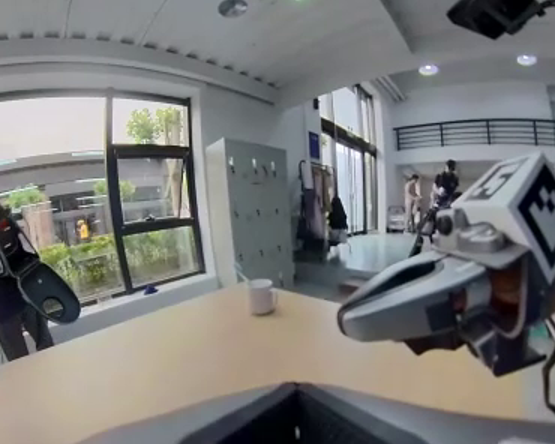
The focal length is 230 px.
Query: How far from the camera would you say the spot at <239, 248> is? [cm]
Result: 224.7 centimetres.
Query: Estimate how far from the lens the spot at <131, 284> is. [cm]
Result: 204.3 centimetres.
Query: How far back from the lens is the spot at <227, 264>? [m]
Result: 2.312 metres.
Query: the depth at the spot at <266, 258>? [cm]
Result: 250.1 centimetres.
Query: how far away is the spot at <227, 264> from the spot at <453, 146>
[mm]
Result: 5707 millimetres.
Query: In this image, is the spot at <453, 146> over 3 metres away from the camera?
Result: Yep.
